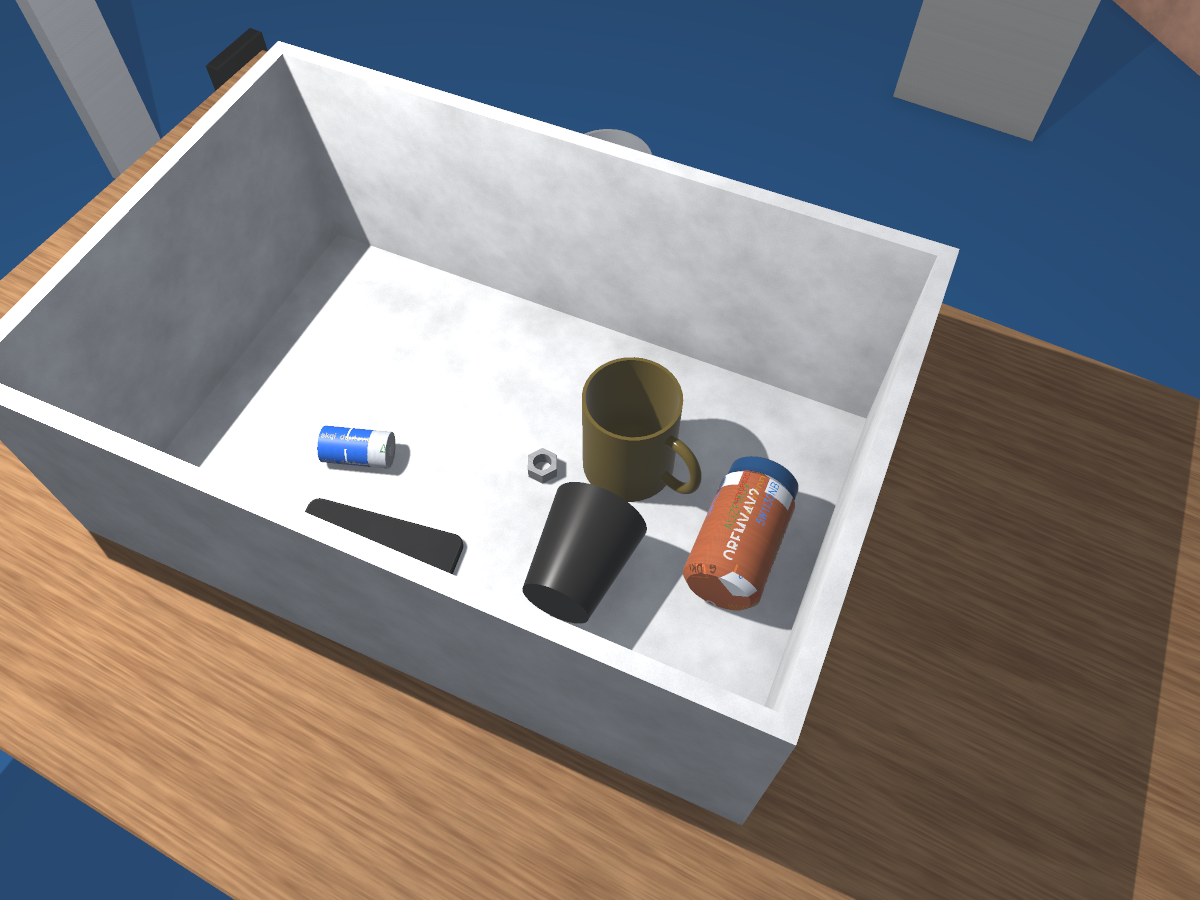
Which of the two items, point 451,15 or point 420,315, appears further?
point 451,15

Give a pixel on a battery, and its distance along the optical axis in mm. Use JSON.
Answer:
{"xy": [356, 447], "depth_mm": 840}

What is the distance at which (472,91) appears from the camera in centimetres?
259.5

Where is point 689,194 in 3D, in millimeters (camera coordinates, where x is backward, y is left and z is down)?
(-767, -71, -203)

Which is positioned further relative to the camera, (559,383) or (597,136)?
(597,136)

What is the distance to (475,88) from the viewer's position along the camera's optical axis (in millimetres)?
2602

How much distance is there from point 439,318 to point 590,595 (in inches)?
14.15

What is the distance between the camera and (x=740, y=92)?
260.2 centimetres

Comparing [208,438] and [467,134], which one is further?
[208,438]

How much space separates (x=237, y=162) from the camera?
827 mm

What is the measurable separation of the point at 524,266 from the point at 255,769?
50.1cm

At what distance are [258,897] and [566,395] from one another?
0.481m

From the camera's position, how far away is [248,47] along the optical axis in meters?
2.249

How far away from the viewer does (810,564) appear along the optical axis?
81.8 centimetres

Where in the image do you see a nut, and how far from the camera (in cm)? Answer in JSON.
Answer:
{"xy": [542, 457], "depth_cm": 86.3}

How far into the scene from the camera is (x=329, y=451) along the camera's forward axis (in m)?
0.843

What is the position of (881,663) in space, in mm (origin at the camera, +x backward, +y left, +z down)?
(-776, -227, 172)

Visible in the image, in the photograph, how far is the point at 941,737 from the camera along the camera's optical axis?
74.5 centimetres

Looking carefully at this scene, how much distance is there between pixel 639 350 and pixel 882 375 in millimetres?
232
